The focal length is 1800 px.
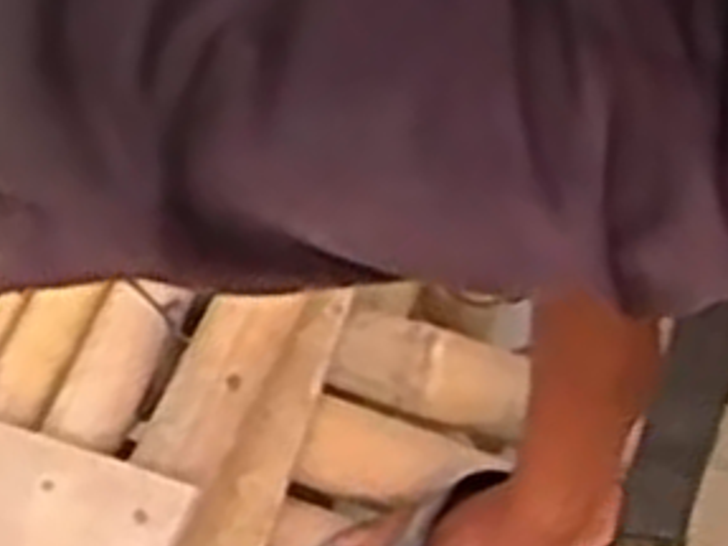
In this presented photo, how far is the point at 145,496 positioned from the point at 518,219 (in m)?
0.896

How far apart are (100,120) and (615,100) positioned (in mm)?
91

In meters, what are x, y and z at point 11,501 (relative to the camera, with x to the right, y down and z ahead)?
(-0.233, 0.151, 1.186)

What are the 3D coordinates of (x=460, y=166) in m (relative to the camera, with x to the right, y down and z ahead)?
(0.018, -0.019, 0.328)

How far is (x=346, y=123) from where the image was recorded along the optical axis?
0.323 meters

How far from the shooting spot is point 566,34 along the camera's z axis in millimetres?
323

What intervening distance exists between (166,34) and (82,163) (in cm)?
2.8

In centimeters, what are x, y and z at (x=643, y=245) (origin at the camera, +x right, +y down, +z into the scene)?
(5.1, -0.5, 32.9)

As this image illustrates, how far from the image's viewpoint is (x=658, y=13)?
12.69 inches

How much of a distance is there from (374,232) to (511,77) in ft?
0.126

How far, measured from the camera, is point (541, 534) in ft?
4.013

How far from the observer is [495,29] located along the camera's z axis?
32.4 centimetres

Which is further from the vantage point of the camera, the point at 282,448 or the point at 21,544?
the point at 282,448

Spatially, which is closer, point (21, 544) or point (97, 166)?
point (97, 166)

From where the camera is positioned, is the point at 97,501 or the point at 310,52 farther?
the point at 97,501

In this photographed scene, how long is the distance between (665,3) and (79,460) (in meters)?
0.934

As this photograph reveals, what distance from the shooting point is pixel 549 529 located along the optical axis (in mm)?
1223

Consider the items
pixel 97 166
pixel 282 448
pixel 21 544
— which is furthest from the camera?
pixel 282 448

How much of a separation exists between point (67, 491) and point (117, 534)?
0.158 feet

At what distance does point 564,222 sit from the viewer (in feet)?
1.079

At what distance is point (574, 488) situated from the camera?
3.960 ft

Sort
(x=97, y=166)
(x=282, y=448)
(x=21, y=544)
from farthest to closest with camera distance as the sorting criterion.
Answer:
1. (x=282, y=448)
2. (x=21, y=544)
3. (x=97, y=166)

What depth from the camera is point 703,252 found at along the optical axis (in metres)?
0.327
